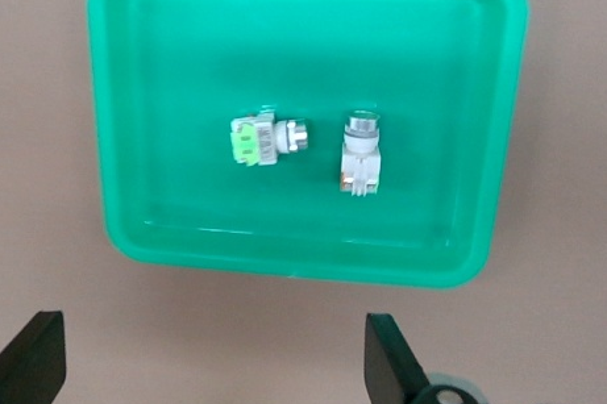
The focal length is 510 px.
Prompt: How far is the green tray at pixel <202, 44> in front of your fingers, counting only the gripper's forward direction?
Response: Approximately 282 millimeters.

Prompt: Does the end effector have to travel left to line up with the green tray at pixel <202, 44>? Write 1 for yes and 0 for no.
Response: 1

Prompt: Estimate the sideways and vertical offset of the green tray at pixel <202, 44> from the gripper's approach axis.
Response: Left 30 millimeters, then up 113 millimeters.

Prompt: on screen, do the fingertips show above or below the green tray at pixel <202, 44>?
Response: Below.

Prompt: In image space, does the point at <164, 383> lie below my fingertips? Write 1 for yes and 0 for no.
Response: 1.

